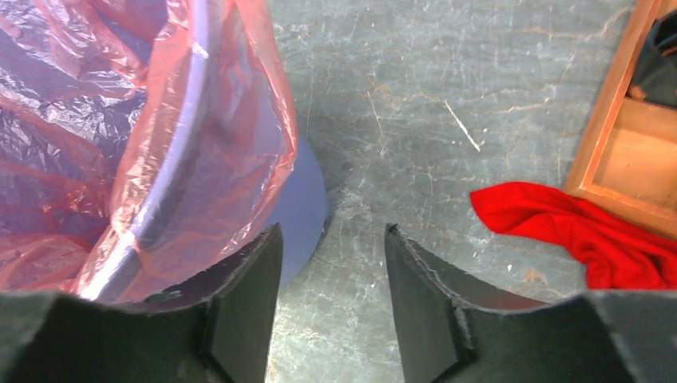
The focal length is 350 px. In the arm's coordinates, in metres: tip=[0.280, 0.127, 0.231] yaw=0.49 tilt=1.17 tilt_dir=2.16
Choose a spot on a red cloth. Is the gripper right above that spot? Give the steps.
Red cloth: at (628, 257)
Going straight down, the gripper lands at: (386, 264)
Gap right in the image ≈ 0.203 m
Gap up in the image ≈ 0.000 m
Image right, in the arm's axes = (cos(yaw), sin(yaw)) = (cos(0.49), sin(0.49)) = (0.882, 0.471)
Image up, in the arm's axes = (-sin(yaw), cos(yaw)) = (-0.471, 0.882)
Move = gap right × image right + gap up × image up = 0.203 × (0.882, 0.471) + 0.000 × (-0.471, 0.882) = (0.179, 0.096) m
Target = tip + move = (0.280, 0.127) + (0.179, 0.096) = (0.459, 0.223) m
Length of the move = √(0.179² + 0.096²) = 0.203 m
Lined up (within 0.02 m)? 0.203 ≥ 0.02, so no
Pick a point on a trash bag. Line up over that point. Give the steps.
Trash bag: at (148, 119)
Going straight down, the gripper lands at: (386, 264)
Gap right in the image ≈ -0.050 m
Gap up in the image ≈ 0.031 m
Image right, in the arm's axes = (cos(yaw), sin(yaw)) = (cos(0.49), sin(0.49)) = (0.882, 0.471)
Image up, in the arm's axes = (-sin(yaw), cos(yaw)) = (-0.471, 0.882)
Move = gap right × image right + gap up × image up = -0.050 × (0.882, 0.471) + 0.031 × (-0.471, 0.882) = (-0.059, 0.004) m
Target = tip + move = (0.280, 0.127) + (-0.059, 0.004) = (0.221, 0.131) m
Length of the move = √((-0.059)² + 0.004²) = 0.059 m
Lined up before the move (within 0.02 m)? 0.059 ≥ 0.02, so no
